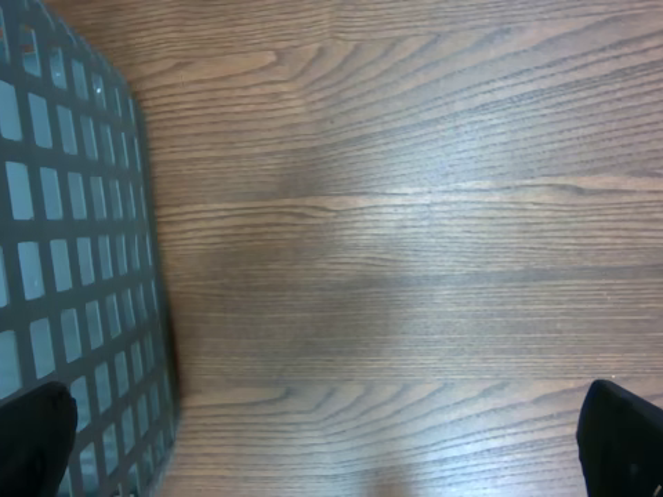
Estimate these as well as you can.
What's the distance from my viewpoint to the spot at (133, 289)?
About 30.0 cm.
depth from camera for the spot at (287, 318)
About 37.9 cm.
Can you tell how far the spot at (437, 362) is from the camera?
About 37.3 cm.
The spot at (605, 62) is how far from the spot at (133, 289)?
About 38.6 cm.
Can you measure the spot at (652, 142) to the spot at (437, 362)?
About 23.6 cm.
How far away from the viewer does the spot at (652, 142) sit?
About 34.9 cm.
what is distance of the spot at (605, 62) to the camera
About 34.7 cm.
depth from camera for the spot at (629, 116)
About 34.9 cm.
